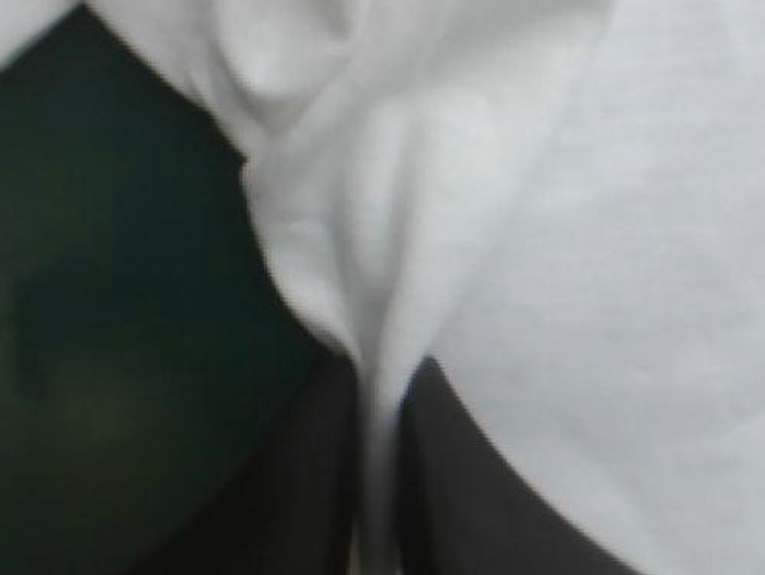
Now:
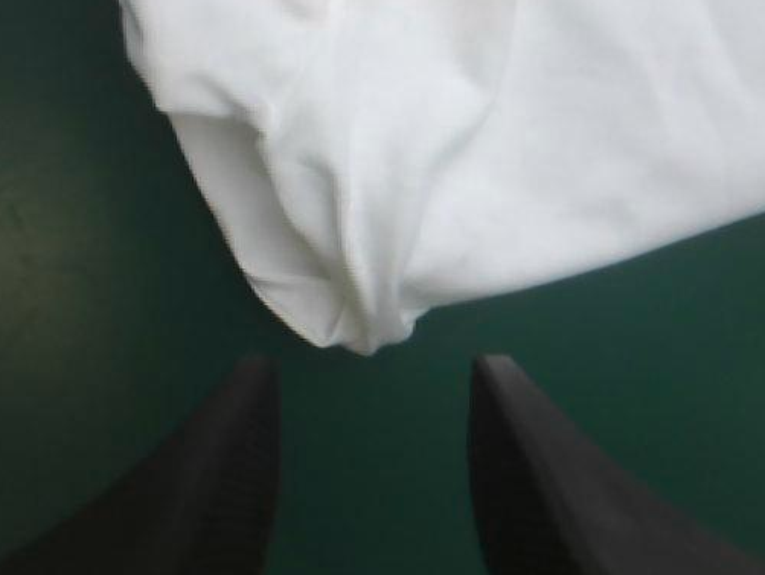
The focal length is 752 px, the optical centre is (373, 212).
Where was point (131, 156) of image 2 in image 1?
out of view
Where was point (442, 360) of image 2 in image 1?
out of view
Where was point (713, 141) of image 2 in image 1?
out of view
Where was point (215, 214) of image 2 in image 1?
out of view
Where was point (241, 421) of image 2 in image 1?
on the gripper
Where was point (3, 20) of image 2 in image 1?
out of view
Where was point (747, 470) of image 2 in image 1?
out of view
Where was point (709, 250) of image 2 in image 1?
out of view
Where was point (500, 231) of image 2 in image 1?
out of view
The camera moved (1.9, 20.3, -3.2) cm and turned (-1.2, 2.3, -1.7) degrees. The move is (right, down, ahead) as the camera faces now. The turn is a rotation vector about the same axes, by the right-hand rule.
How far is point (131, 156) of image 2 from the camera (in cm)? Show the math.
Match in image 1: out of view, so can't triangulate
Depth ≈ 18.5 cm
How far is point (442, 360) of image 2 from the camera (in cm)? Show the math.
Match in image 1: out of view, so can't triangulate
Depth ≈ 20.8 cm
